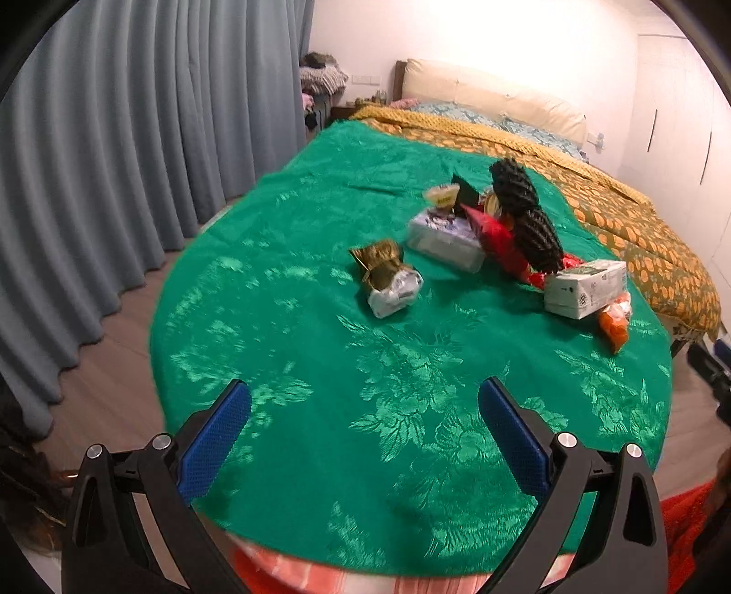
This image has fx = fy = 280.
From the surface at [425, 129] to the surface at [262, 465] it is 1223 millimeters.
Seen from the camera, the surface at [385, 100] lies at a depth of 1995 millimeters.
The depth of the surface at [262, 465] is 132 millimeters.
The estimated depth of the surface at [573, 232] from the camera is 413 millimeters.
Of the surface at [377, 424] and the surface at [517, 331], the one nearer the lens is the surface at [377, 424].
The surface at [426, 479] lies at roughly 134 millimeters from the camera.
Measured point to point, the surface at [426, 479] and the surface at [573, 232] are 517 millimeters apart.
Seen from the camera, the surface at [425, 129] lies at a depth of 982 millimeters.
